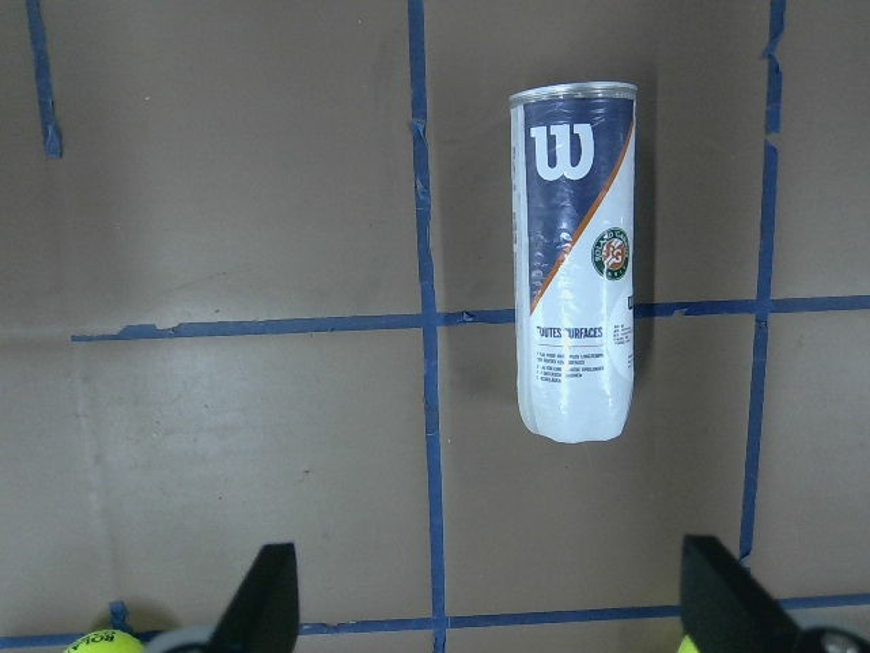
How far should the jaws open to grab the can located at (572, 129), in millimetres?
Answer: My estimate is 69 mm.
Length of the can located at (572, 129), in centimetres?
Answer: About 20.9 cm, I think.
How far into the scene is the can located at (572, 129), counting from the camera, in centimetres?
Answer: Roughly 35.2 cm.
